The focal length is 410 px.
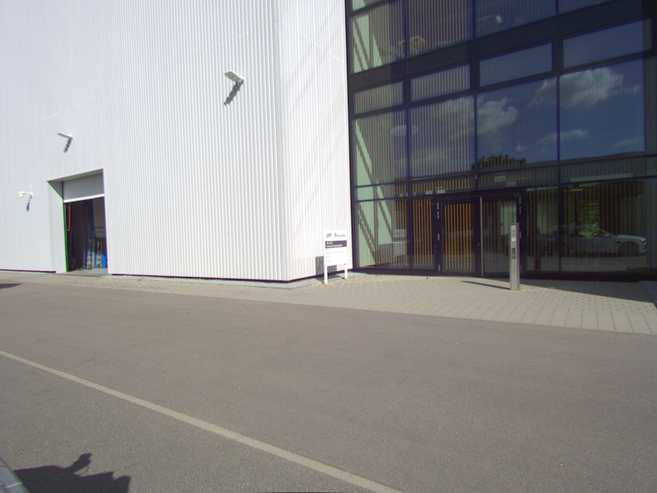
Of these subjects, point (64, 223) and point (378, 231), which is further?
point (64, 223)

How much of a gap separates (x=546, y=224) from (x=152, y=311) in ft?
33.8

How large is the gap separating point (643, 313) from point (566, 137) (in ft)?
19.9

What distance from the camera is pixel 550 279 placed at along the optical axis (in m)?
11.4

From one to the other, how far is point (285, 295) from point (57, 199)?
15.7m

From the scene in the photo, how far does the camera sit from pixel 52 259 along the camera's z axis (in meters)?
19.1

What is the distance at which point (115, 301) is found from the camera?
10200mm

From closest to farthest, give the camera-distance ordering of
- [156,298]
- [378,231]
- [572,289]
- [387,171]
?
[572,289] → [156,298] → [378,231] → [387,171]

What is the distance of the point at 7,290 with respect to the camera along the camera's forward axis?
13800 millimetres

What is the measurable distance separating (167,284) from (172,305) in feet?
13.9

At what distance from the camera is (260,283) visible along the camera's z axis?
471 inches

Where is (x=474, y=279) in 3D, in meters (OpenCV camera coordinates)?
(4.13, 0.92, 11.93)

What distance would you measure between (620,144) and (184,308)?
37.1 feet

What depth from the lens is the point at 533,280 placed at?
1138cm

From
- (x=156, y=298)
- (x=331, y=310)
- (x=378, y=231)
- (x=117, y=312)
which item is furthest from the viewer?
(x=378, y=231)

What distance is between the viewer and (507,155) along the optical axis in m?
11.9

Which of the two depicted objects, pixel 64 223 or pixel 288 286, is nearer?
pixel 288 286

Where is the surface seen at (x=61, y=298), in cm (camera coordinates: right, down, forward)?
(-749, 142, 1111)

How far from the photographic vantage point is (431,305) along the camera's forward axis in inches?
320

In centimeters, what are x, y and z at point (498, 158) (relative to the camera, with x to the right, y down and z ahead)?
(492, -248, 1220)

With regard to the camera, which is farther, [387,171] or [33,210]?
[33,210]

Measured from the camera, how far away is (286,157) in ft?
37.7

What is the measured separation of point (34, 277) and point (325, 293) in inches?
621
